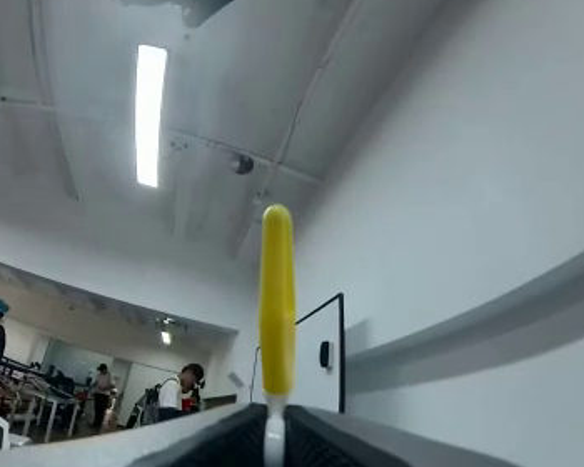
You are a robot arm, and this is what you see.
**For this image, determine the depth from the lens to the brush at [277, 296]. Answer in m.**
0.11 m

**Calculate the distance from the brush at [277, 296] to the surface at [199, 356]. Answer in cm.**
608 cm

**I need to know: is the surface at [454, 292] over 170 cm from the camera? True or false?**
false

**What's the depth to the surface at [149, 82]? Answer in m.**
1.52 m

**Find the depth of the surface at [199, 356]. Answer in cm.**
510 cm

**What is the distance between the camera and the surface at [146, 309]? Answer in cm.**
269 cm

